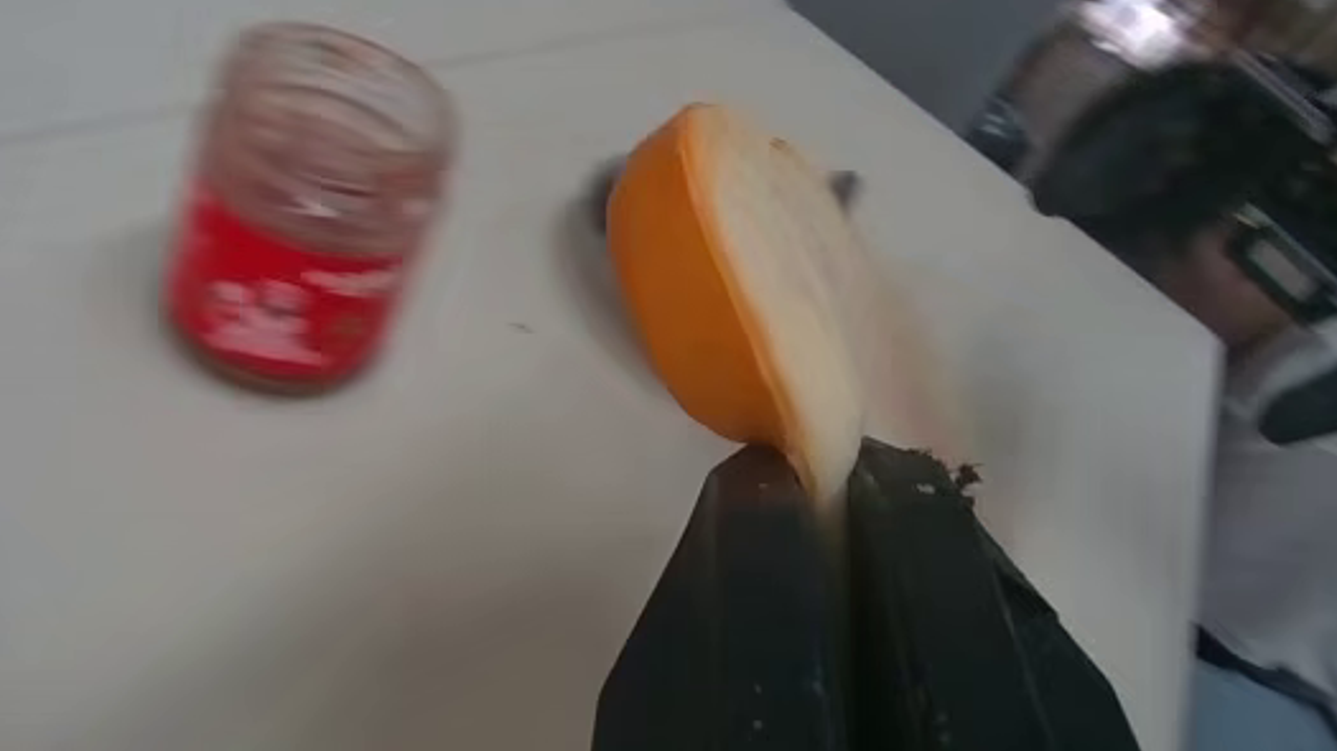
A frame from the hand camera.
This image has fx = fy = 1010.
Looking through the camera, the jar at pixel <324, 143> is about 22.8 centimetres away.
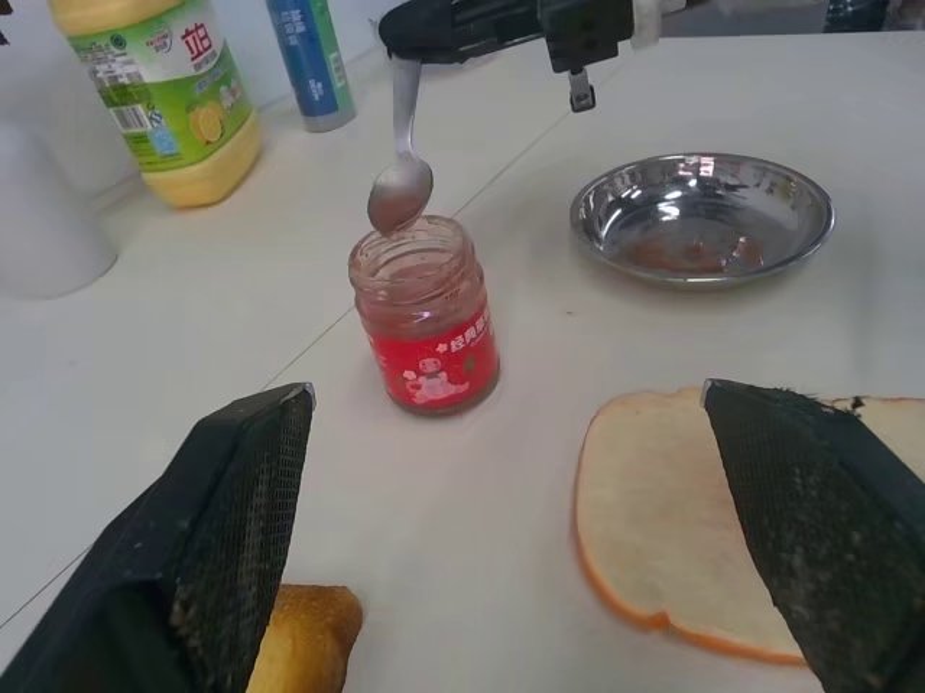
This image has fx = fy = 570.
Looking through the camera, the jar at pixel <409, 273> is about 22.2 centimetres away.
